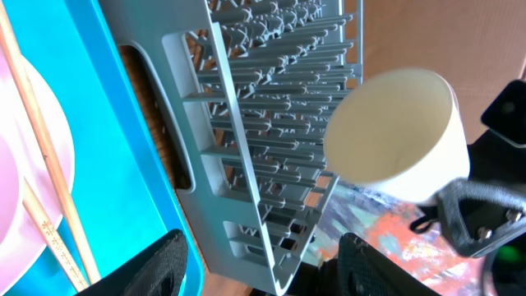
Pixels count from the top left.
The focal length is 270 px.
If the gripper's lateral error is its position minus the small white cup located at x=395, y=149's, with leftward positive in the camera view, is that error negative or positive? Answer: positive
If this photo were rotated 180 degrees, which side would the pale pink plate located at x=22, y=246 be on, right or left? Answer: right
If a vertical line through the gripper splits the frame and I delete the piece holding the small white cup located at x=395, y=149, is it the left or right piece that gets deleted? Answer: right
